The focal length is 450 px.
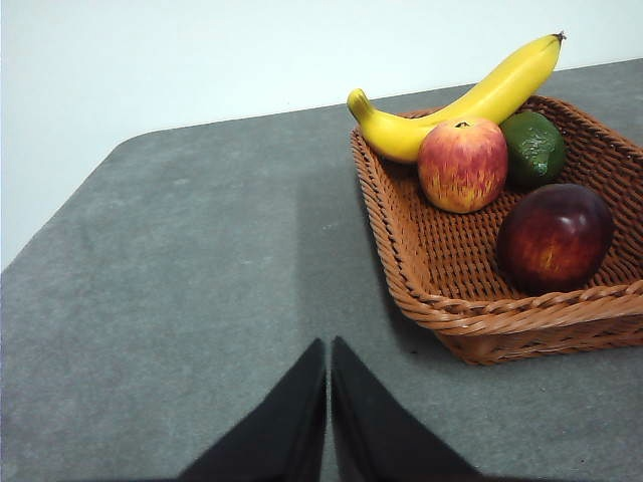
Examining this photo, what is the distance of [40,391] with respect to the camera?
286 mm

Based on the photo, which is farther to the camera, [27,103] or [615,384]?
[27,103]

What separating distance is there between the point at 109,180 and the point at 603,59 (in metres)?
0.74

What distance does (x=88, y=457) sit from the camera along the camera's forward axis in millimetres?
242

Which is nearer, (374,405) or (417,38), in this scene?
(374,405)

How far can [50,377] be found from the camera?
295 millimetres

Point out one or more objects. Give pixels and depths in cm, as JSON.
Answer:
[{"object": "red-and-yellow apple", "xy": [462, 164], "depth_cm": 34.1}, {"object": "plum", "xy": [555, 237], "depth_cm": 25.6}, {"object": "small green fruit", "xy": [533, 148], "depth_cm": 36.2}, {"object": "banana", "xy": [471, 97], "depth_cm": 40.8}]

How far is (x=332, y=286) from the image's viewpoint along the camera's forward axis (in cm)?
33.6

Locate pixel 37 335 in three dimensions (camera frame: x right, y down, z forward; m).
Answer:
(-0.211, 0.068, 0.332)

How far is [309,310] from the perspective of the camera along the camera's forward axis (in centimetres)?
31.6

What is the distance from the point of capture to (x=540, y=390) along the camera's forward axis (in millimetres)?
241

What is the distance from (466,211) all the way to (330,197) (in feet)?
0.47

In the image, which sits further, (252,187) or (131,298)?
(252,187)

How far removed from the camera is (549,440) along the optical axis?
21.8cm

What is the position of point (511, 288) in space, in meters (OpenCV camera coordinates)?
(0.117, 0.030, 0.294)

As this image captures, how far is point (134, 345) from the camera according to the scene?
0.31 metres

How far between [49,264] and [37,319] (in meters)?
0.08

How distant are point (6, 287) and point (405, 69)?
1.888 feet
